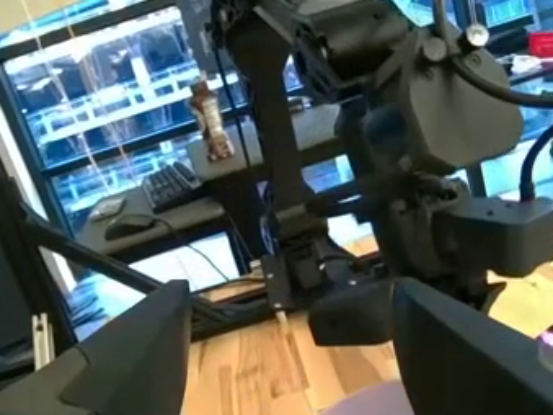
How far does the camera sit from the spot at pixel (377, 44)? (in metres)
around 0.37 meters
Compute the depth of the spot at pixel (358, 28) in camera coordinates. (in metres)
around 0.38 meters
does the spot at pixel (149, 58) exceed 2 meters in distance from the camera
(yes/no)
yes
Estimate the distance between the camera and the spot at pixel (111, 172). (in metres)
around 3.65 meters
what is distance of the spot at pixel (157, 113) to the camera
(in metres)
around 3.60 meters
